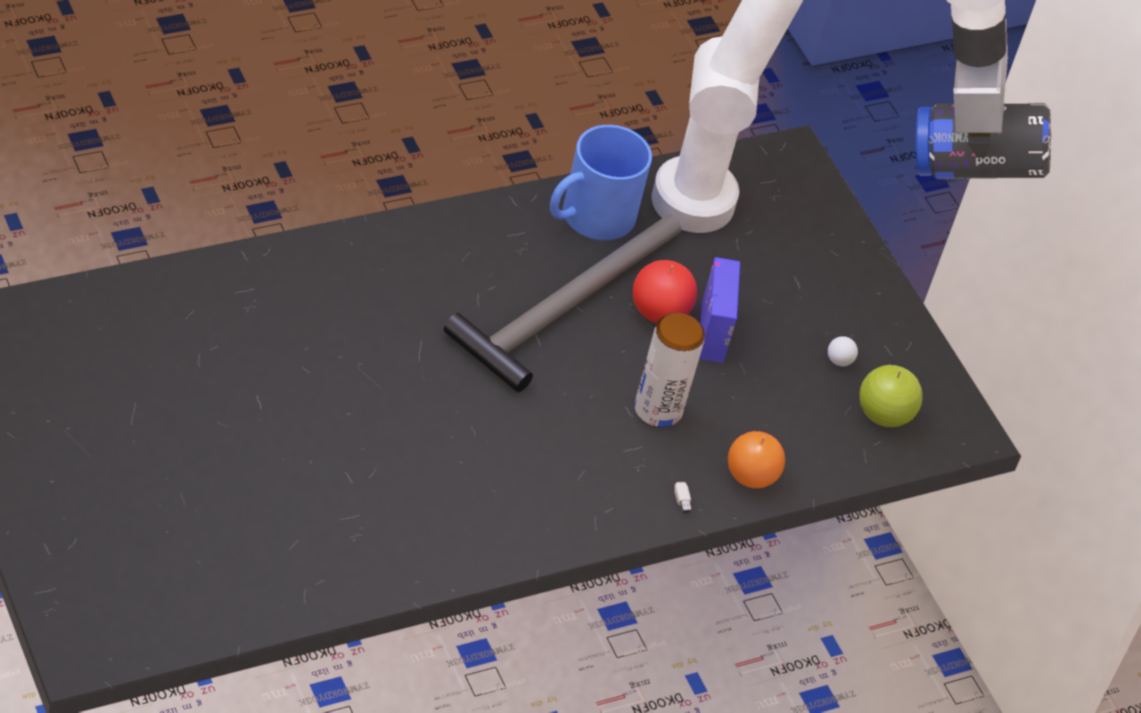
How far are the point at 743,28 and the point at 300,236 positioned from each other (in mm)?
543

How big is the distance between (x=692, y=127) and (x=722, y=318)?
23.9cm

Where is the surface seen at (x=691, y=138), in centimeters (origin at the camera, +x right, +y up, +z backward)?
(13.5, 24.4, -337.8)

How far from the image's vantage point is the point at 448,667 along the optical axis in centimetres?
395.9

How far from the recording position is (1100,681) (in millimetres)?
3809

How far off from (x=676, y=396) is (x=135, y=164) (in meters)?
1.503

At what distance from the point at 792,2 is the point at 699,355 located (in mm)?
389

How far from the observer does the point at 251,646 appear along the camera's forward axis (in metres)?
2.975

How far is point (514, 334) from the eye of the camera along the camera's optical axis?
10.724 ft

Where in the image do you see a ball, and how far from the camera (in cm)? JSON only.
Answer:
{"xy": [842, 351], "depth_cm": 332.4}

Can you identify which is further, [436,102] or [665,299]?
[436,102]

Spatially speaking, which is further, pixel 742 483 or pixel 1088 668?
pixel 1088 668

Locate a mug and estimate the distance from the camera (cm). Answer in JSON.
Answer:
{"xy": [604, 183], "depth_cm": 334.9}

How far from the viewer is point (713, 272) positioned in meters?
3.312

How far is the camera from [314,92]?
4.622 metres

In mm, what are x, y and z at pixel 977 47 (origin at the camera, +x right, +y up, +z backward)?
(436, 331, -3235)

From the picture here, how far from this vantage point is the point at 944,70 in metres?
4.887

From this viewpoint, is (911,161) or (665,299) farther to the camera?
(911,161)

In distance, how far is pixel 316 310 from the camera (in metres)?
3.277
